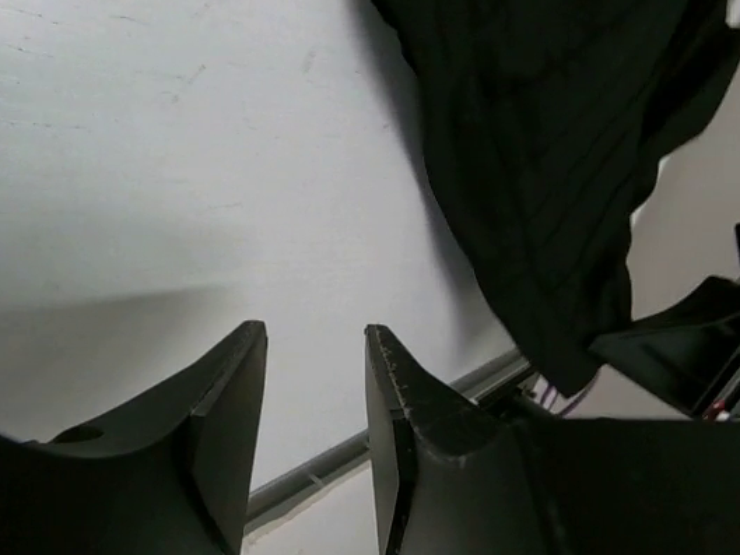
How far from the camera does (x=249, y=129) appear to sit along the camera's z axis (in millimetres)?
161

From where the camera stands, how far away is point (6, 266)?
0.400 ft

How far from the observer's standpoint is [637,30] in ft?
1.039

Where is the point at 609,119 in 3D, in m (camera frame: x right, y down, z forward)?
(0.148, -0.098, 0.349)

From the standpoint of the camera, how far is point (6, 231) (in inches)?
4.66

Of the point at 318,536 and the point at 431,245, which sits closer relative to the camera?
the point at 431,245

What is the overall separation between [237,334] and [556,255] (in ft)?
0.936

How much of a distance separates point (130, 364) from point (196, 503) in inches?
3.73

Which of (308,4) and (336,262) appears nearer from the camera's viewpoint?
(308,4)

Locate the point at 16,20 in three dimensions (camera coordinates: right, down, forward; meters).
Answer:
(-0.069, -0.050, 0.102)

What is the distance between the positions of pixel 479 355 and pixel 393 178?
0.261 meters

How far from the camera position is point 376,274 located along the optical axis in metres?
0.261

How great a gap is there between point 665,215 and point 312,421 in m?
0.627

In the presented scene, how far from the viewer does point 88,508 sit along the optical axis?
0.163ft

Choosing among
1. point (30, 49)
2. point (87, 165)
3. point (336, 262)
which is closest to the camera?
point (30, 49)

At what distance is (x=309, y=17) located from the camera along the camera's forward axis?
0.158 metres

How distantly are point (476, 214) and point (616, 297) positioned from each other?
0.194 m

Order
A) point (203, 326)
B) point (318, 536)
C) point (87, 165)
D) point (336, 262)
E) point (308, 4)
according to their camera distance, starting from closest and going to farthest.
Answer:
point (87, 165), point (308, 4), point (203, 326), point (336, 262), point (318, 536)

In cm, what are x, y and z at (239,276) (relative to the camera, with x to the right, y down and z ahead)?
(-4.5, 0.0, 18.7)

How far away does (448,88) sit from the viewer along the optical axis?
217 millimetres

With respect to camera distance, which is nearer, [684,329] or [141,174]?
[141,174]

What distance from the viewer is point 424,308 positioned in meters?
0.322

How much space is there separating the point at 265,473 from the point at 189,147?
18.0cm
